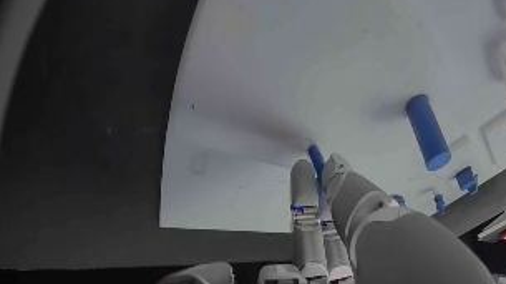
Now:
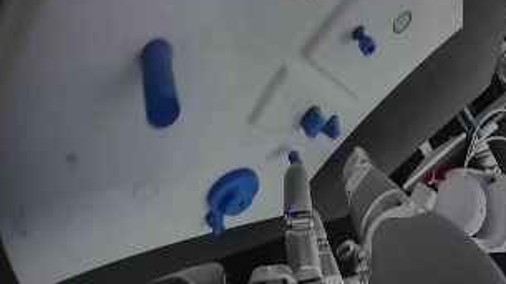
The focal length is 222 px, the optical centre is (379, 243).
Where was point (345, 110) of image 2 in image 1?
[483, 171]
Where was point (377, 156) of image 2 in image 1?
[480, 208]
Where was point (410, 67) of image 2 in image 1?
out of view
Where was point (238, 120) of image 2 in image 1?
[420, 161]
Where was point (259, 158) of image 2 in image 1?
[412, 191]
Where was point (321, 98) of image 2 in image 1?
[476, 161]
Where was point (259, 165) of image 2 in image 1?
[410, 197]
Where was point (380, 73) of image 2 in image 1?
out of view
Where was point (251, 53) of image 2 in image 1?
[456, 120]
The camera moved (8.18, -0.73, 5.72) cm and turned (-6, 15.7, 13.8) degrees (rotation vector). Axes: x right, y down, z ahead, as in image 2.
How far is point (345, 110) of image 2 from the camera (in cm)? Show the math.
Match in image 1: (483, 171)
Lens distortion: too large to triangulate
Depth by eye ≈ 25.5 cm
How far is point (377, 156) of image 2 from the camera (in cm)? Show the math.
Match in image 1: (480, 208)
Lens distortion: too large to triangulate
Depth by eye ≈ 50.4 cm
